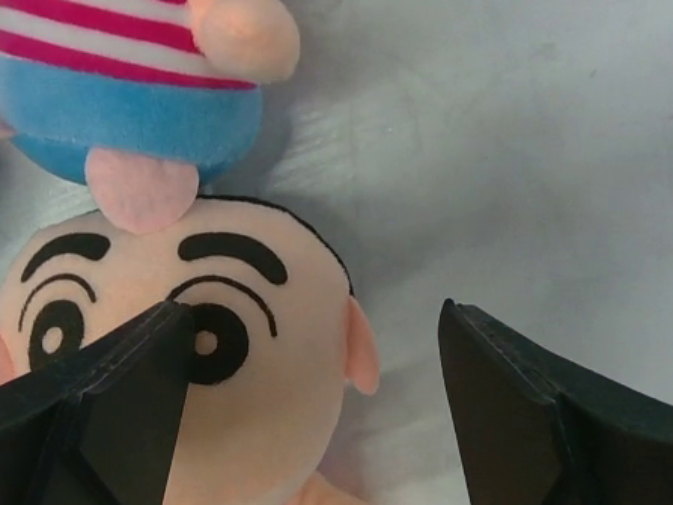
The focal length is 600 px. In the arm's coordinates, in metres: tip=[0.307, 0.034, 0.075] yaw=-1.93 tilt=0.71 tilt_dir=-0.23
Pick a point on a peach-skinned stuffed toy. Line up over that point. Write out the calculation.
Peach-skinned stuffed toy: pixel (133, 42)
Going straight down, the gripper lands at: (307, 300)
Offset right in the image ≈ -0.045 m
Offset up in the image ≈ 0.065 m
Image right, in the arm's axes = (cos(yaw), sin(yaw)) = (cos(-1.93), sin(-1.93)) = (-0.352, -0.936)
Image up, in the arm's axes = (-sin(yaw), cos(yaw)) = (0.936, -0.352)
Move = offset right · image right + offset up · image up = -0.045 · (-0.352, -0.936) + 0.065 · (0.936, -0.352) = (0.077, 0.019) m
Goal = tip + move = (0.307, 0.034) + (0.077, 0.019) = (0.384, 0.053) m
Distance to move = √(0.077² + 0.019²) = 0.079 m
Lined up before moving (within 0.02 m)? 0.079 ≥ 0.02, so no
